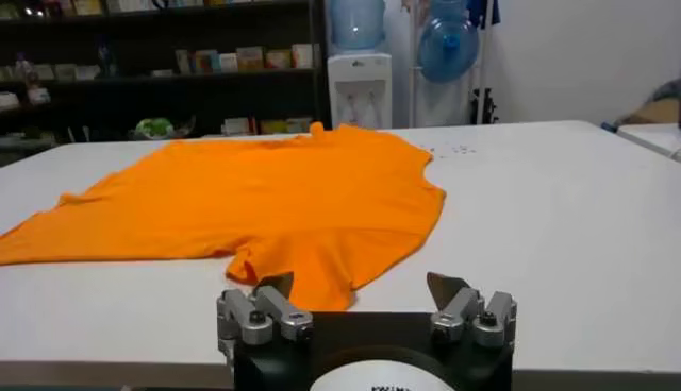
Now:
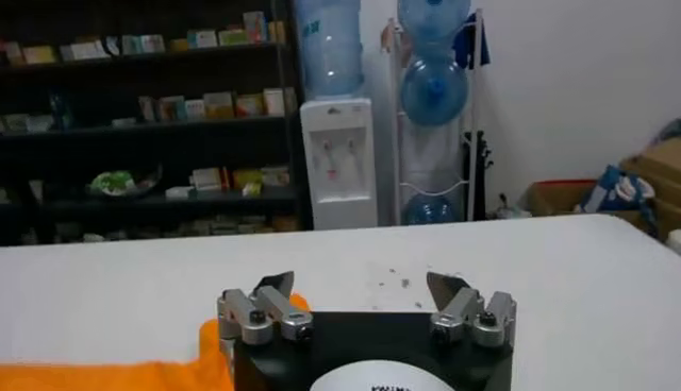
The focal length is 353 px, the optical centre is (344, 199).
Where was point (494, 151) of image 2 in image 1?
[499, 107]
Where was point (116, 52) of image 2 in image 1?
[162, 5]
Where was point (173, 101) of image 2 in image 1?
[208, 54]
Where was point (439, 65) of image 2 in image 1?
[454, 23]
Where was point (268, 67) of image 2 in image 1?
[299, 24]
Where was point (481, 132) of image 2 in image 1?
[488, 89]
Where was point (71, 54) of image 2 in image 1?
[118, 7]
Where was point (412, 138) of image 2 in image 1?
[425, 94]
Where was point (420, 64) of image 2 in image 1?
[437, 22]
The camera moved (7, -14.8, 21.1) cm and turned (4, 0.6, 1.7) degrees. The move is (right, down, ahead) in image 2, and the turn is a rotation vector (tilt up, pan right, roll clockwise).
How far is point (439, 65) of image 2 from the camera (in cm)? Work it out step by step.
In image 1: (454, 23)
Lens distortion: small
Corrected for the turn = (454, 23) rotated by (-4, -0.6, -1.7) degrees = (442, 50)
Parallax in y = 50 − 65 = -15 px
Pixels from centre = 50 − 199 = -149 px
Depth = (focal length × move down − pixels from centre × move ahead) / parallax = (353 × (-14.8) − (-149) × 21.1) / (-15) = (-5224.4 − (-3143.9)) / (-15) = -2080.5 / (-15) = 138.7 cm
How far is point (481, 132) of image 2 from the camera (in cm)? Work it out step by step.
In image 1: (488, 89)
Lens distortion: small
Corrected for the turn = (488, 89) rotated by (-4, -0.6, -1.7) degrees = (478, 112)
Parallax in y = 112 − 132 = -20 px
Pixels from centre = 112 − 199 = -87 px
Depth = (focal length × move down − pixels from centre × move ahead) / parallax = (353 × (-14.8) − (-87) × 21.1) / (-20) = (-5224.4 − (-1835.7)) / (-20) = -3388.7 / (-20) = 169.4 cm
